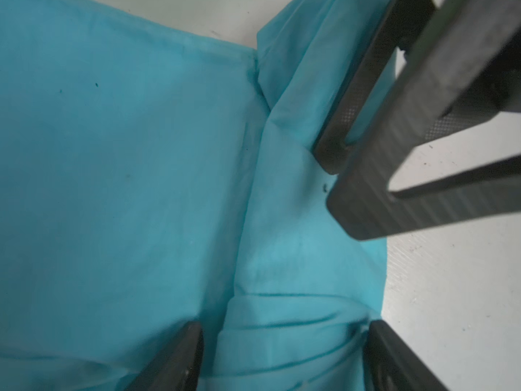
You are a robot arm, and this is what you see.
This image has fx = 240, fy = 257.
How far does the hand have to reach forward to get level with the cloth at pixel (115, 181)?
49mm

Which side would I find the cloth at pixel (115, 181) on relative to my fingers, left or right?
left

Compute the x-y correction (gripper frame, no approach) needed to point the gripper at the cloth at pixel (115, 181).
77mm to the left, 32mm up

